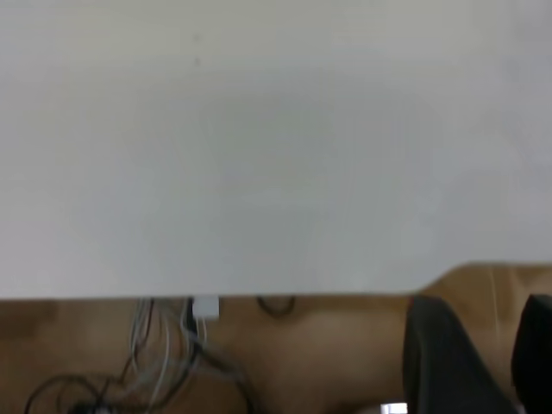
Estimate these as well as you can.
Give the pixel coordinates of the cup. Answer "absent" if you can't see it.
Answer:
absent
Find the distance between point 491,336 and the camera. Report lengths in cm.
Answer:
119.1cm.
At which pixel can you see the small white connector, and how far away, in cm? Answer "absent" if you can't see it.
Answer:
205,307, 138.6cm
